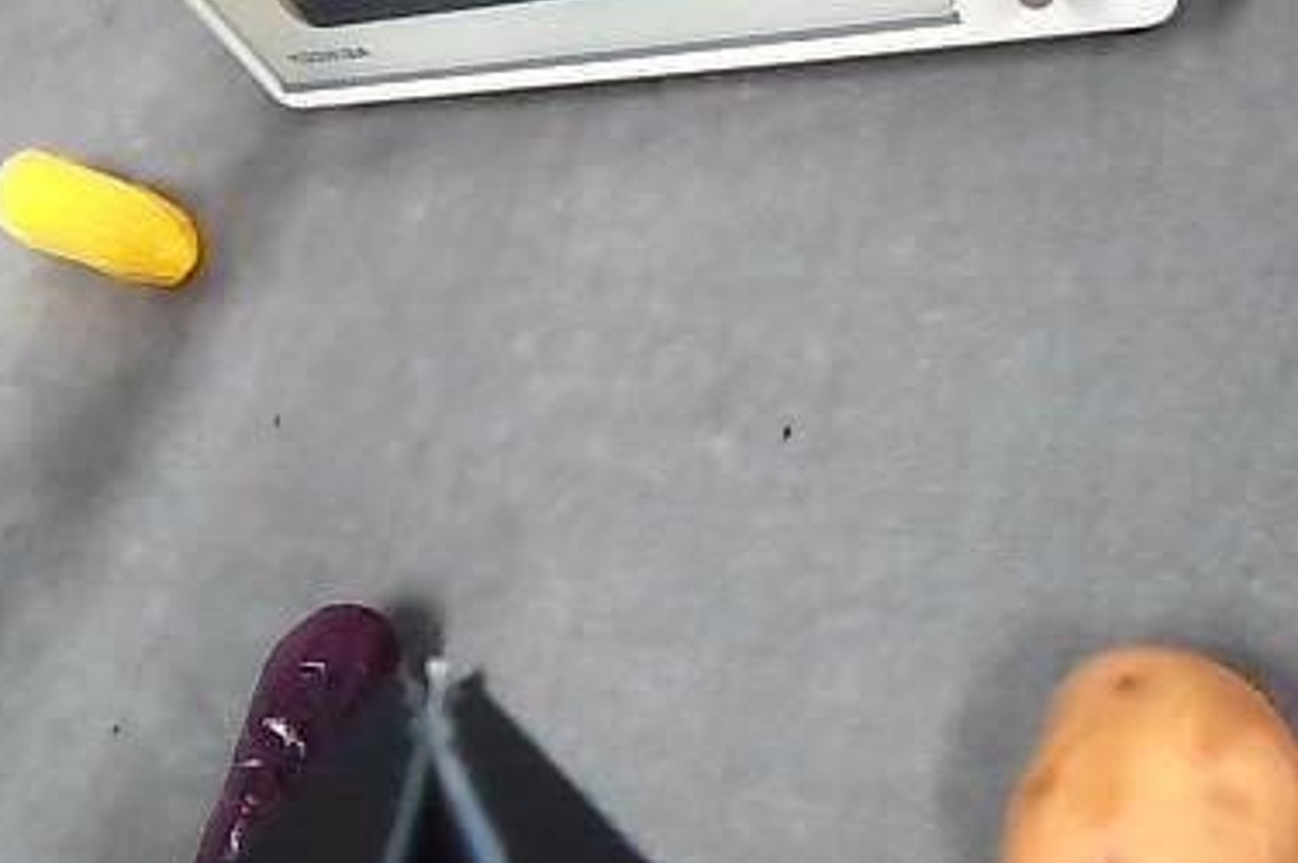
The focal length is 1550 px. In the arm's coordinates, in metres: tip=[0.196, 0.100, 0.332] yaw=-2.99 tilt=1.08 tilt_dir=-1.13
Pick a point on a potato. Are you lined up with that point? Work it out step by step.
Potato: pixel (1158, 837)
Where the gripper would land, going straight down: below the picture
Error right in the picture: about 0.045 m
Error up in the picture: about 0.072 m
Picture right, in the arm's axes = (cos(yaw), sin(yaw)) = (cos(-2.99), sin(-2.99)) = (-0.989, -0.151)
Picture up, in the arm's axes = (-sin(yaw), cos(yaw)) = (0.151, -0.989)
Move = error right * picture right + error up * picture up = 0.045 * (-0.989, -0.151) + 0.072 * (0.151, -0.989) = (-0.034, -0.078) m
New position = tip + move = (0.196, 0.100) + (-0.034, -0.078) = (0.162, 0.022) m
Distance to move = sqrt((-0.034)^2 + (-0.078)^2) = 0.085 m
Lined up (within 0.02 m)? 0.085 >= 0.02, so no
